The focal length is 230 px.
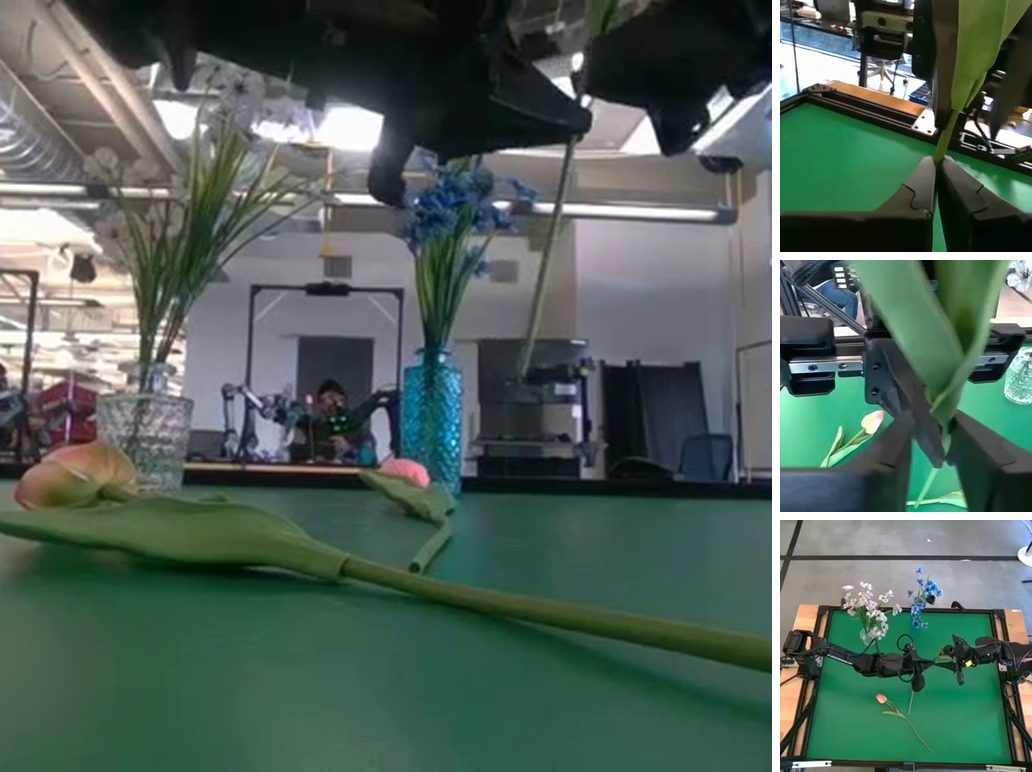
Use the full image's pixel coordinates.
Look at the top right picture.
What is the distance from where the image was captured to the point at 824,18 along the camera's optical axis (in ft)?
7.134

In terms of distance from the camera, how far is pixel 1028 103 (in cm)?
13.2

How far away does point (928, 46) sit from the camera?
14.0 cm

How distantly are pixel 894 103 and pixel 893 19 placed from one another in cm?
48.0

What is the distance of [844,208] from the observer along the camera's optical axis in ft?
1.076

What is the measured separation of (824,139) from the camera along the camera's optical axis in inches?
18.13

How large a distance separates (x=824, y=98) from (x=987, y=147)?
412 millimetres

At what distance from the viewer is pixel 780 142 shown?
0.433m

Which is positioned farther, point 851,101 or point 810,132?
point 851,101

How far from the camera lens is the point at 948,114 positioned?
115 mm

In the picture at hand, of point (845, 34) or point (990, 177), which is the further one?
point (845, 34)

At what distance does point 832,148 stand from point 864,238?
42.7cm

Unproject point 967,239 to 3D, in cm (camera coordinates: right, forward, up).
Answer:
(1.7, 6.3, -3.2)

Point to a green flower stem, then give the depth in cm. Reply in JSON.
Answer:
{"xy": [948, 126], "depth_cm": 11.2}

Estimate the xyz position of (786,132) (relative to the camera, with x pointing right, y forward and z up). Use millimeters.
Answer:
(-240, 464, -12)

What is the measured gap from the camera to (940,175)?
86 mm

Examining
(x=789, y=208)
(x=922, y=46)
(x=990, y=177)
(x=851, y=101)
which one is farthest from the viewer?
(x=851, y=101)

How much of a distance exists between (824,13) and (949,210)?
2.587 m
